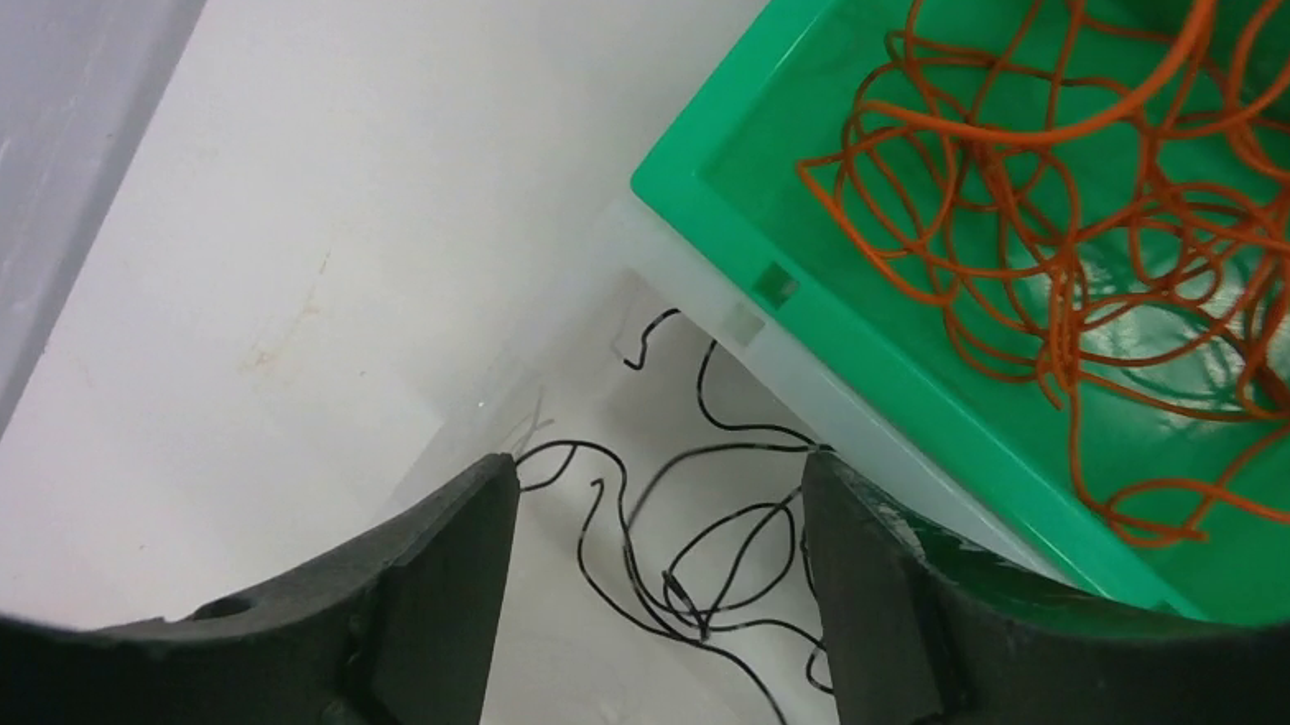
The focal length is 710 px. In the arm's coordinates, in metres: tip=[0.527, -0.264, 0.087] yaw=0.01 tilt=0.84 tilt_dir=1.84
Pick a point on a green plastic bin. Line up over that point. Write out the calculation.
Green plastic bin: pixel (1269, 571)
Where the gripper would land: (724, 419)
Error right in the image ≈ 0.134 m
Error up in the image ≈ -0.029 m
Image right, in the arm's axes = (cos(yaw), sin(yaw)) = (cos(0.01), sin(0.01)) = (1.000, 0.010)
Image up, in the arm's axes = (-sin(yaw), cos(yaw)) = (-0.010, 1.000)
Move = error right × image right + error up × image up = 0.134 × (1.000, 0.010) + (-0.029) × (-0.010, 1.000) = (0.134, -0.028) m
Goal = tip + move = (0.527, -0.264) + (0.134, -0.028) = (0.661, -0.292) m
Length of the move = √(0.134² + (-0.028)²) = 0.137 m
Lined up before moving (within 0.02 m)? 0.137 ≥ 0.02, so no
